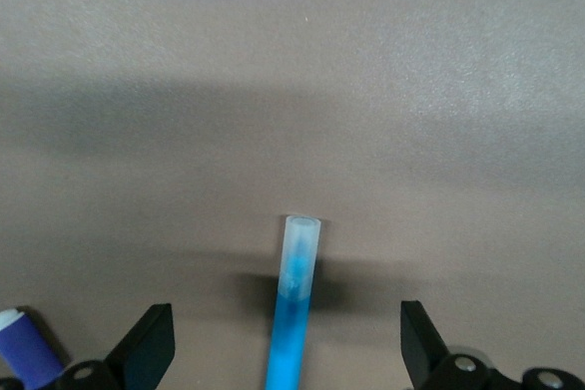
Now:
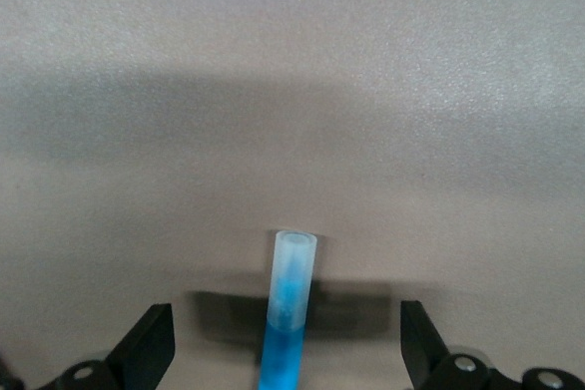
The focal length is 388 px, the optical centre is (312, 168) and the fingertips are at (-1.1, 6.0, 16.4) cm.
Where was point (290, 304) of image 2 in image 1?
[297, 277]
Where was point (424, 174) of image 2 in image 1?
[412, 167]
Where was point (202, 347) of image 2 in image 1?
[220, 314]
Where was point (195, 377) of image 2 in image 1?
[213, 340]
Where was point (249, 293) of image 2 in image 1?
[262, 269]
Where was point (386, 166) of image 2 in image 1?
[380, 160]
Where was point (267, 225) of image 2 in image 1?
[278, 211]
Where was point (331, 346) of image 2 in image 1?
[333, 316]
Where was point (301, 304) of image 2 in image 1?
[308, 278]
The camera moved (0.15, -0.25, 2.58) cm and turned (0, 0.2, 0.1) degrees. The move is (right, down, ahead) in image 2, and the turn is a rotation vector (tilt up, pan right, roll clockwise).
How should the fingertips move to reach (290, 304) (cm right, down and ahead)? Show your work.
Same point in image 1: (297, 277)
Lens distortion: small
With the camera's turn undone = (297, 277) rotated by (0, -0.2, -0.1) degrees = (296, 277)
Shift in y = 277 − 304 = -27 px
Pixels from centre = 277 − 168 = 109 px
Depth = (focal length × move down − pixels from centre × move ahead) / shift = (388 × (-0.25) − 109 × 2.58) / (-27) = (-97 − 281.22) / (-27) = -378.22 / (-27) = 14.0 cm
Right of the camera = (x − centre x) × depth / focal length = (290 − 312) × 14.0 / 388 = -0.8 cm
Down from the camera = (y − centre y) × depth / focal length = (304 − 168) × 14.0 / 388 = 4.9 cm
From the fingertips = (right, down, depth) − fingertips = (-0.8, 4.9, 14.0) − (-1.1, 6.0, 16.4) = (0.3, -1.1, -2.4) cm
Between the fingers? maybe
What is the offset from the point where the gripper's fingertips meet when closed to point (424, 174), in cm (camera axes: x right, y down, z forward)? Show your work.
Same point in image 1: (412, 167)
Lens distortion: small
With the camera's turn undone = (412, 167) rotated by (0, -0.2, -0.1) degrees = (411, 167)
Shift in x = 411 − 424 = -13 px
Pixels from centre = 411 − 312 = 99 px
Depth = (focal length × move right − pixels from centre × move ahead) / shift = (388 × 0.15 − 99 × 2.58) / (-13) = (58.2 − 255.42) / (-13) = -197.22 / (-13) = 15.2 cm
Right of the camera = (x − centre x) × depth / focal length = (424 − 312) × 15.2 / 388 = 4.4 cm
Down from the camera = (y − centre y) × depth / focal length = (174 − 168) × 15.2 / 388 = 0.2 cm
From the fingertips = (right, down, depth) − fingertips = (4.4, 0.2, 15.2) − (-1.1, 6.0, 16.4) = (5.5, -5.8, -1.2) cm
Between the fingers? no
